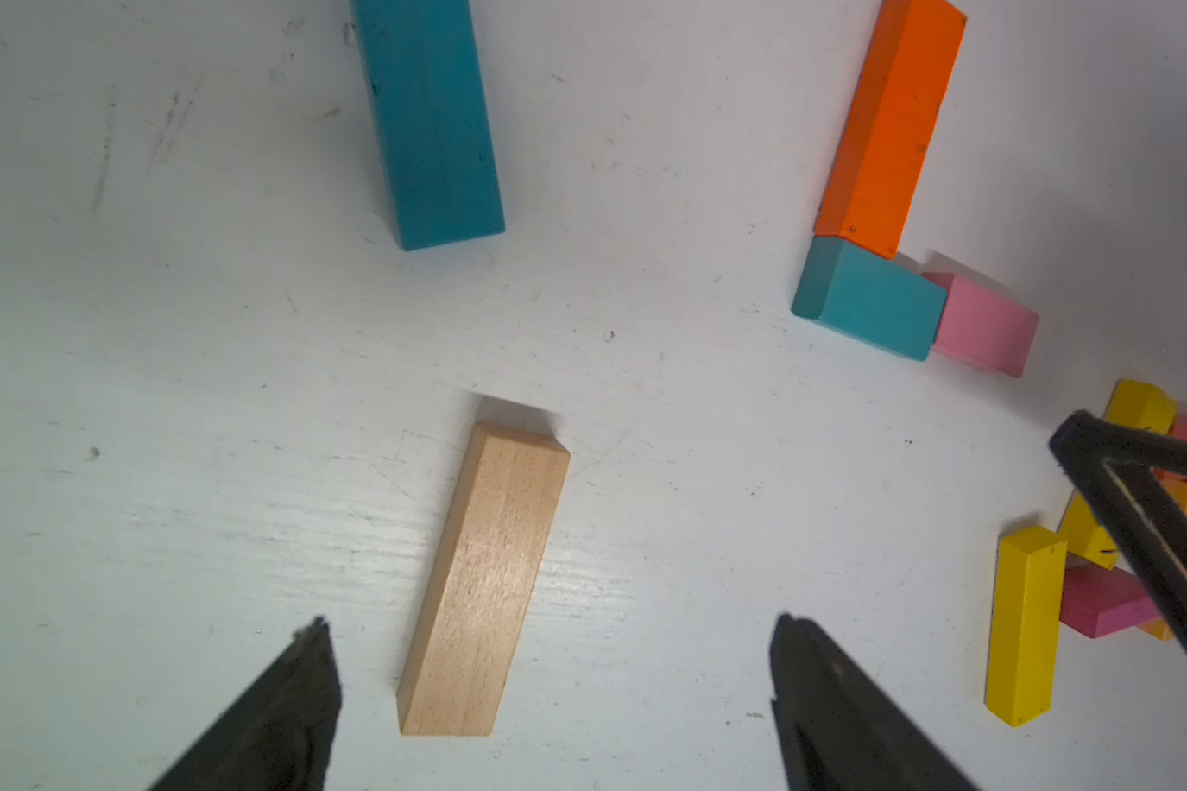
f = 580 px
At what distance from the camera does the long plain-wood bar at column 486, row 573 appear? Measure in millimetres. 175 mm.
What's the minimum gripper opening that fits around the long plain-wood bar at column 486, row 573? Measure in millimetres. 32 mm.
